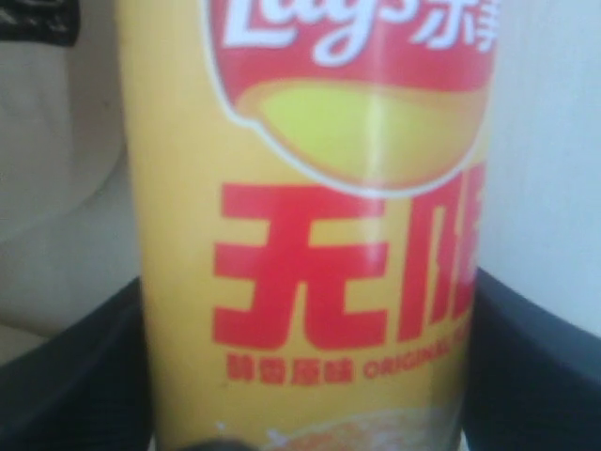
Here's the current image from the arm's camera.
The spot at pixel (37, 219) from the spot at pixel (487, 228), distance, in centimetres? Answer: 13.7
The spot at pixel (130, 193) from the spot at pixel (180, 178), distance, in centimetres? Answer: 8.5
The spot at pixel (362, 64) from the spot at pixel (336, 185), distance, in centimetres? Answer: 1.7
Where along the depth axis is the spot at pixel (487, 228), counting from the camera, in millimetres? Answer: 117
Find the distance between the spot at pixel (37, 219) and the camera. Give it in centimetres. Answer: 15.2
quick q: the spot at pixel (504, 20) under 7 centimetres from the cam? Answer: No.
